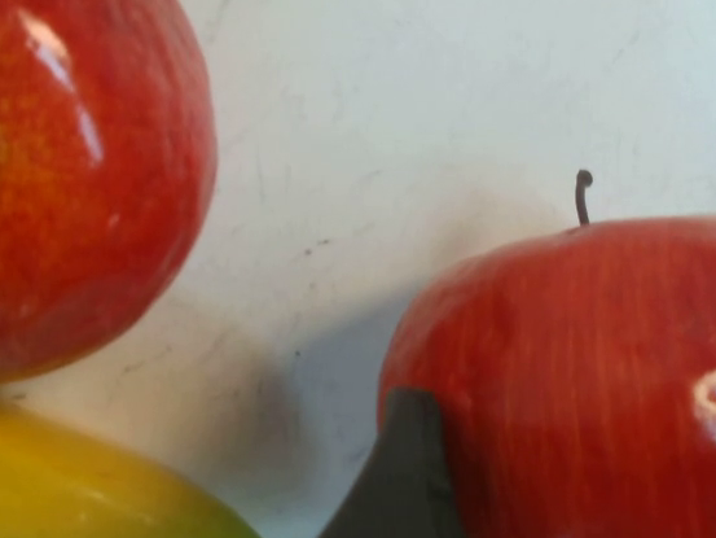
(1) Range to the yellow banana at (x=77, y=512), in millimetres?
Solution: Depth: 145 millimetres.
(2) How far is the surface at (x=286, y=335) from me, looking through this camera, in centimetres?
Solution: That's 17.2 centimetres.
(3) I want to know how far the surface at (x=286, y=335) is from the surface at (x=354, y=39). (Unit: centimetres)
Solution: Around 6.4 centimetres.
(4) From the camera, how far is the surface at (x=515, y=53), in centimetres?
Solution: It's about 16.3 centimetres away.
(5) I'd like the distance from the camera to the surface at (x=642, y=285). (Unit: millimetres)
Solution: The camera is 98 millimetres from the surface at (x=642, y=285).
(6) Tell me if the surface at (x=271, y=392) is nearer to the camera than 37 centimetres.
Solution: Yep
